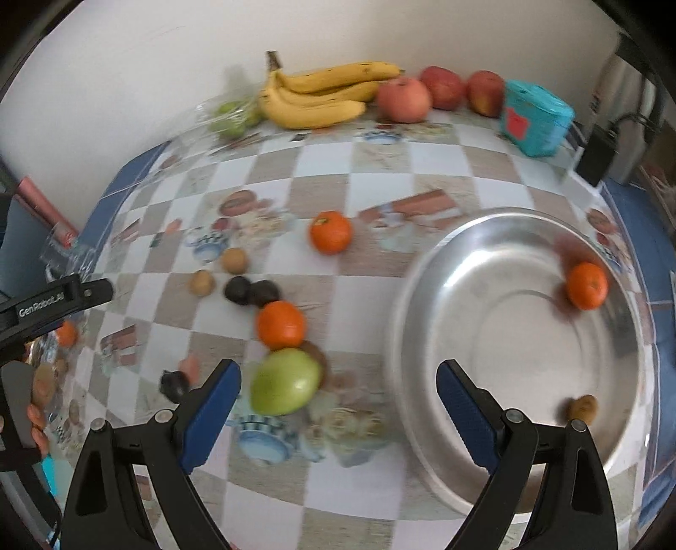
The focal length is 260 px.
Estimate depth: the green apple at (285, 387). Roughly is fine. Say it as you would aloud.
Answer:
fifteen centimetres
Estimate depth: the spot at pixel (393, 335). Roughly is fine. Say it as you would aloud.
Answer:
fifteen centimetres
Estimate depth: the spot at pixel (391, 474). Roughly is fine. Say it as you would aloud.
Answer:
fourteen centimetres
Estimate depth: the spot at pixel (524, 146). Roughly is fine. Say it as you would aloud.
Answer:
twenty-three centimetres
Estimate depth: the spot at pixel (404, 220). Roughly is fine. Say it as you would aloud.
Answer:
twenty-two centimetres
